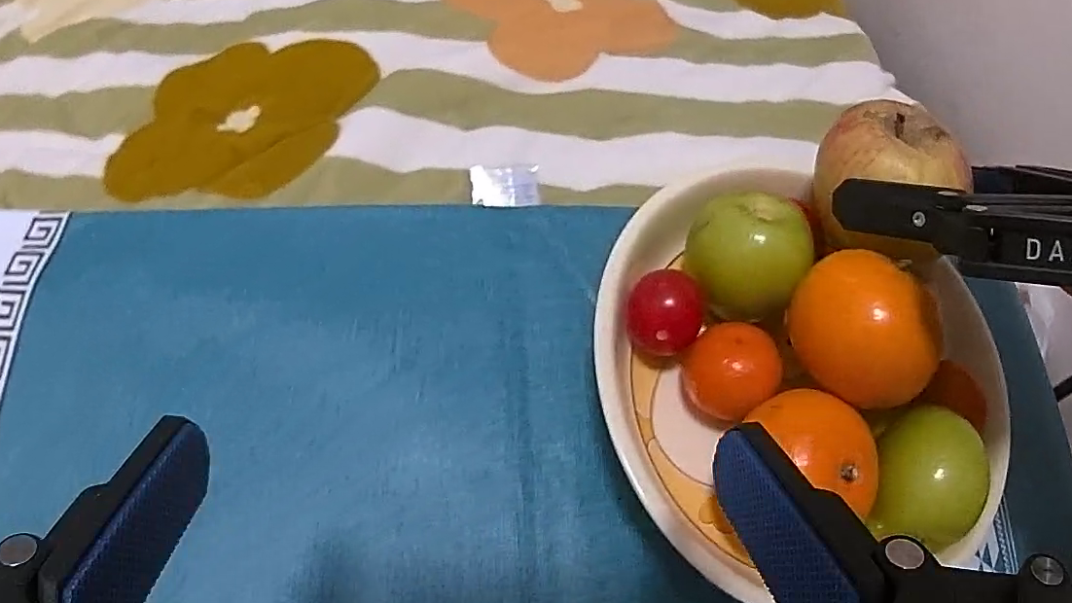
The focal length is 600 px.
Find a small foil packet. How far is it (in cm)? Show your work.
Position in the image: (497, 185)
Edge pixels: (471, 186), (538, 186)
Apparent span = 538 - 471 = 67 px
Physical span ≈ 6.1 cm
Distance from the camera = focal length · physical span / apparent span = 600 · 6.1 / 67 = 54.6 cm
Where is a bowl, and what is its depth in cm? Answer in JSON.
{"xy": [664, 444], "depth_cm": 20.2}
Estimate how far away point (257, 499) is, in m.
0.193
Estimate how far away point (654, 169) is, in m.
0.552
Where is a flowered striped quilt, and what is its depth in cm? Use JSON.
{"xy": [368, 31], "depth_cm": 64.6}
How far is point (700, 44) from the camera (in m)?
0.673
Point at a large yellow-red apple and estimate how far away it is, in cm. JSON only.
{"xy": [897, 141], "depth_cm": 17.9}
